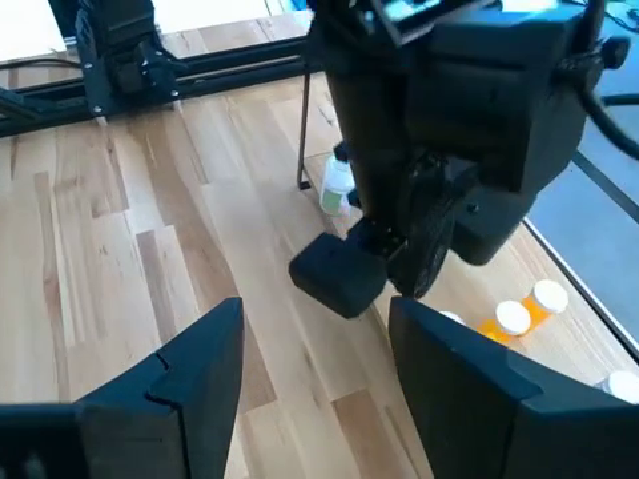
**Question:** Which way, right or left, is the wrong direction to pan the camera to centre the bottle located at (547, 300)?
**Answer:** Left

**Question:** Which half of a mirrored copy of this photo contains the white cap located at (511, 313), right or left?
**Answer:** Left

**Question:** To centre the bottle located at (547, 300) in the next shot, should the wrist yaw right or left?
**Answer:** Right

